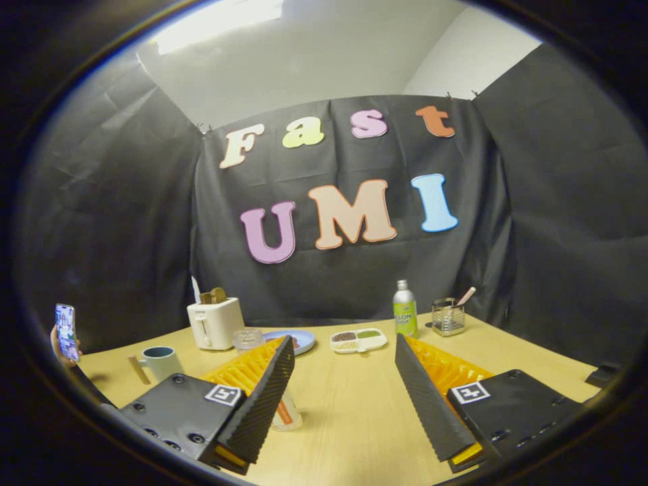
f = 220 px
Prompt: How far off is the point at (175, 192) from whoever took this picture? I need it in mm.
Response: ~1111 millimetres.

Prompt: How far off is the point at (487, 189) from whoever took this picture? I need it in mm.
Response: ~783 millimetres.

Prompt: How far off is the point at (449, 165) from whoever took this picture? I need it in mm.
Response: ~882 millimetres.

Prompt: How far off is the point at (218, 150) from whoever took this picture? I need it in mm.
Response: ~1292 millimetres.

Prompt: How far off is the point at (309, 104) from whoever took this picture? I need it in mm.
Response: ~1173 millimetres.

